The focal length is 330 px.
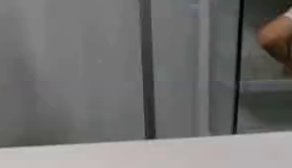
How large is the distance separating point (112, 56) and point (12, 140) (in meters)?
0.791

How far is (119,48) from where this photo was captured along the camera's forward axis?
184.4 centimetres

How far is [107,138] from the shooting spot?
196.1 cm

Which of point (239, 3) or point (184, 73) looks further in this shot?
point (184, 73)

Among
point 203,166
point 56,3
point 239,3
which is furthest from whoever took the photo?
point 56,3

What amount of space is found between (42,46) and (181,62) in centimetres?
76.2

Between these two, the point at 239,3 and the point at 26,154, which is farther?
the point at 239,3

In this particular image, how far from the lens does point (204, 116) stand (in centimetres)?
184.6

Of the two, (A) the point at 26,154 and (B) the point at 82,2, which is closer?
(A) the point at 26,154

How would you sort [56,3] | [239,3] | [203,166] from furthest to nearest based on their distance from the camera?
[56,3], [239,3], [203,166]

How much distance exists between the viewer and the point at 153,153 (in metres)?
0.562

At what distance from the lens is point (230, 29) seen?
1.171 meters

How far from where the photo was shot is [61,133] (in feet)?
6.384

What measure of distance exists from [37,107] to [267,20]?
1332 millimetres

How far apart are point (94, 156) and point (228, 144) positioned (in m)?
0.243

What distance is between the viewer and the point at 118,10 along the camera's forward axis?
5.905 ft

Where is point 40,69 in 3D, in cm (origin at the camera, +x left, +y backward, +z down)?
(58.4, -185.8, -7.5)

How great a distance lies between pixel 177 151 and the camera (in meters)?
0.567

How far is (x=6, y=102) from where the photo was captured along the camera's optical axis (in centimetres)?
189.6

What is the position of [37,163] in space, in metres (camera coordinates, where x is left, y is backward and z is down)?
(0.184, -0.547, 0.135)

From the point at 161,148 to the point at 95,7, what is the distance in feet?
4.422

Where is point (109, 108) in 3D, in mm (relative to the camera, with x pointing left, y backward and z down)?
(209, -1917, 144)

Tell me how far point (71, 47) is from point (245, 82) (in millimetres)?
1010
